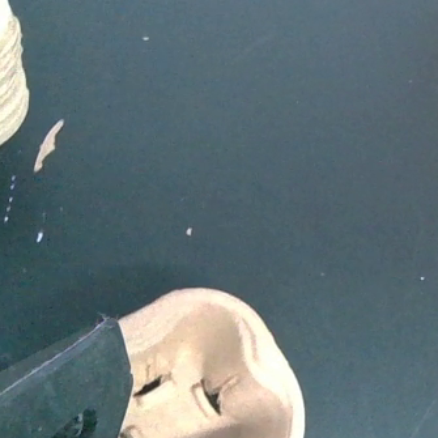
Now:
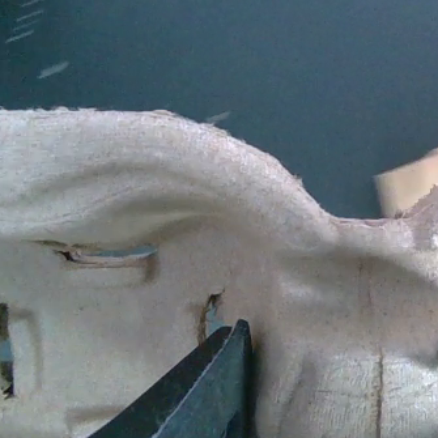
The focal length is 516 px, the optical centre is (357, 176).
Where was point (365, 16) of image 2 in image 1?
[294, 106]
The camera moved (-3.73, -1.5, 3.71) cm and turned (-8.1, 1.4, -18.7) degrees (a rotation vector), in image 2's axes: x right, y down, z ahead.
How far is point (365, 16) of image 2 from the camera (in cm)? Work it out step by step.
In image 1: (294, 106)
Lens distortion: small
Without the rotation = (294, 106) rotated by (8.1, -1.4, 18.7) degrees = (318, 11)
Shift in x = 318 − 365 = -47 px
Pixels from centre = 318 − 357 = -39 px
Depth = (focal length × move right − pixels from centre × move ahead) ÷ shift = (516 × (-3.73) − (-39) × 3.71) ÷ (-47) = (-1924.68 − (-144.69)) ÷ (-47) = -1779.99 ÷ (-47) = 37.9 cm
